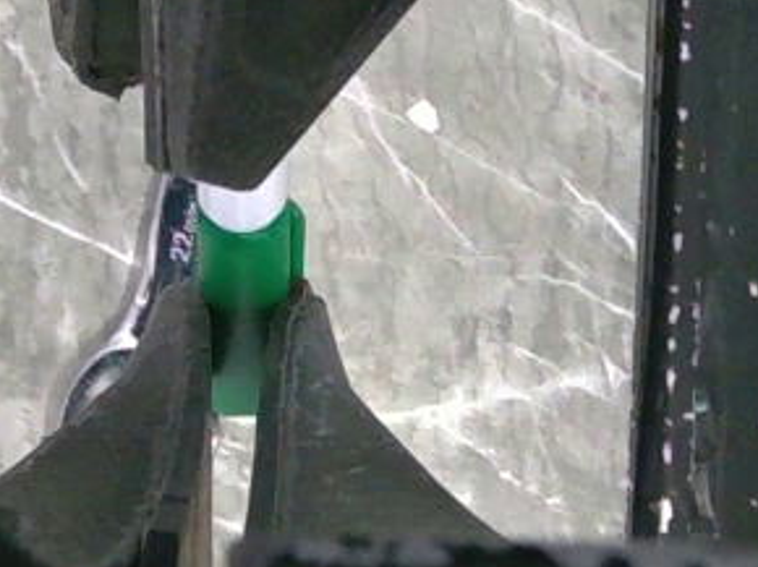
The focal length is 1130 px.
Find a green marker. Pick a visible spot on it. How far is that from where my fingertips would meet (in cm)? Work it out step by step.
Where the fingertips would meet: pixel (259, 317), depth ~ 14.9 cm
Green marker: pixel (249, 244), depth ~ 13.3 cm
Forward = object depth - fingertip depth = 13.3 - 14.9 = -1.6 cm
Right of the fingertips ~ 0.0 cm
Down from the fingertips ~ -1.0 cm
Distance = sqrt(forward**2 + right**2 + down**2) = sqrt((-1.6)**2 + 0.0**2 + (-1.0)**2) = 1.9 cm
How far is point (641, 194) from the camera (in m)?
0.35
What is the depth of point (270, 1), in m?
0.09
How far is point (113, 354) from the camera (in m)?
0.30
